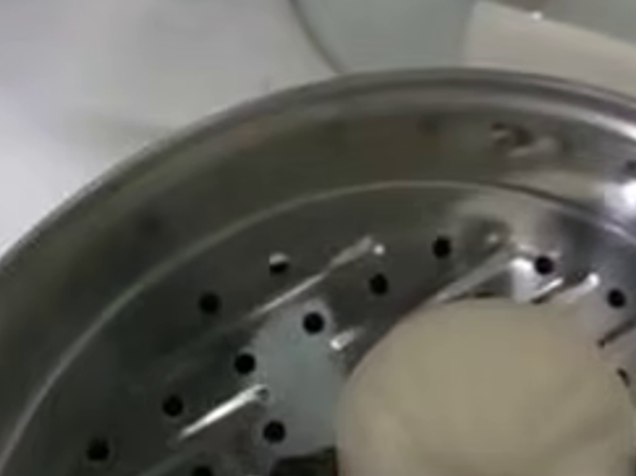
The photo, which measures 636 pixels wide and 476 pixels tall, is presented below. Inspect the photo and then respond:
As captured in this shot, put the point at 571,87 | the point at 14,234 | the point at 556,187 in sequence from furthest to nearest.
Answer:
the point at 14,234 > the point at 556,187 > the point at 571,87

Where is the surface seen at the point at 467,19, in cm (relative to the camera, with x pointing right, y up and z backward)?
(8.2, 11.9, -46.4)

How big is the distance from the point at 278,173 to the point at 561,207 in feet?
0.298

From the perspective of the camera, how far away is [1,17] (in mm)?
461

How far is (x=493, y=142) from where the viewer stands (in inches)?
9.74

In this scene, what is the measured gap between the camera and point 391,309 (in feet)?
0.904

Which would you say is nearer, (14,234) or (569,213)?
(569,213)

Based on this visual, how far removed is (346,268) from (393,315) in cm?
2.2

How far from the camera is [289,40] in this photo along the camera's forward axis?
0.460 m

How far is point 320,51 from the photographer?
0.459 meters

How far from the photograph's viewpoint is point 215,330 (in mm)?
274

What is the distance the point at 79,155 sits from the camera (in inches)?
17.41

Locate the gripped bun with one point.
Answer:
(485,422)

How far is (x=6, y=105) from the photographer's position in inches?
17.66

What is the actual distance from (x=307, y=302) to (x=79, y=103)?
224 millimetres

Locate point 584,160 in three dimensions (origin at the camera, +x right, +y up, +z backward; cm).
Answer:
(7.9, 2.3, -24.4)

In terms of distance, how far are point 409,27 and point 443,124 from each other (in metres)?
0.238
